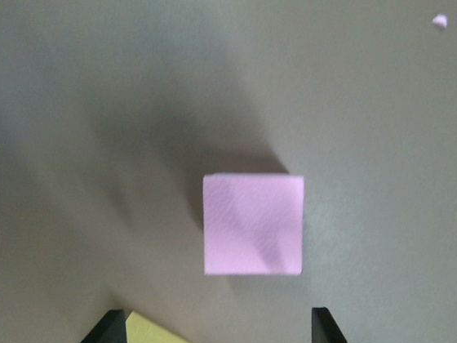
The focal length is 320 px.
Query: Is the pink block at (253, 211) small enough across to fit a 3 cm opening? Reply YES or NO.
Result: NO
